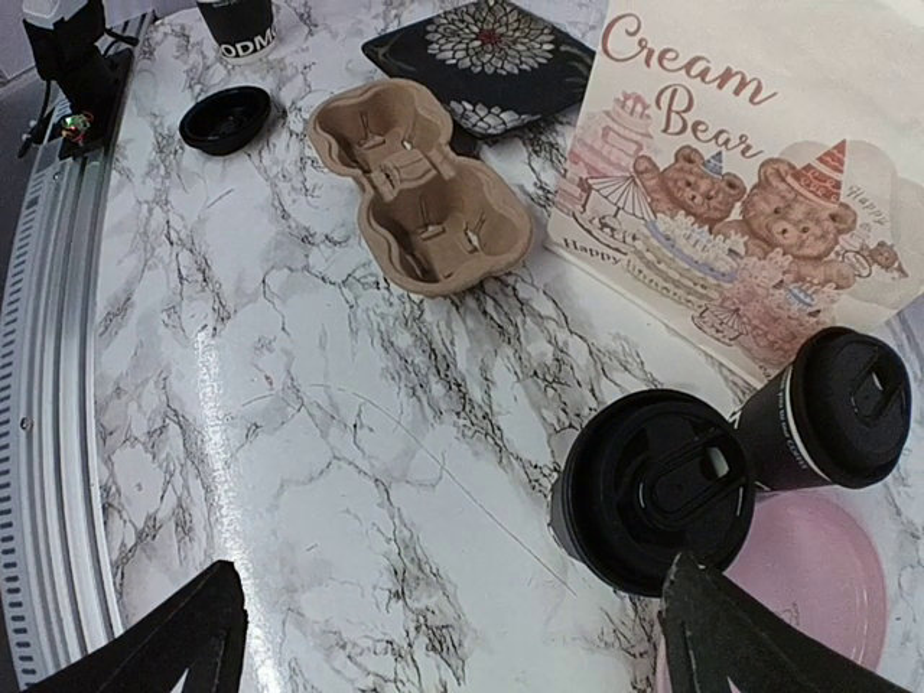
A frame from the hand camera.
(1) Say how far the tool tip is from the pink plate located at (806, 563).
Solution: about 12.4 inches
